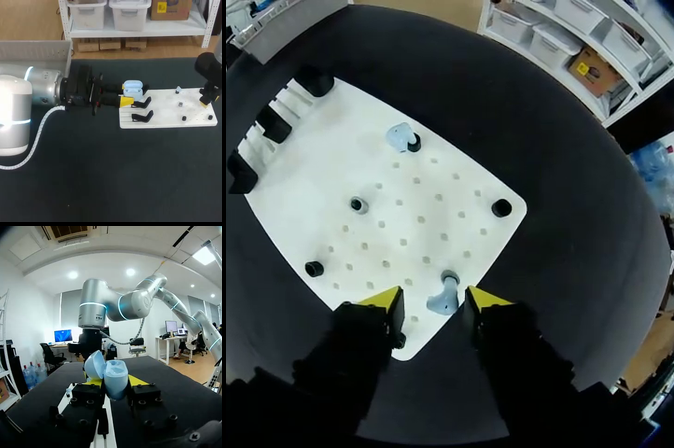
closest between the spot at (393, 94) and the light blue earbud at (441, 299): light blue earbud at (441, 299)
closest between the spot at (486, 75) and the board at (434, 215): board at (434, 215)
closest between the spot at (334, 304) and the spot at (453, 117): spot at (334, 304)
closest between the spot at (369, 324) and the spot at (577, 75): spot at (369, 324)
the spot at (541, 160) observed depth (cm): 15.4
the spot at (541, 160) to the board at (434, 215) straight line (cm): 10.5
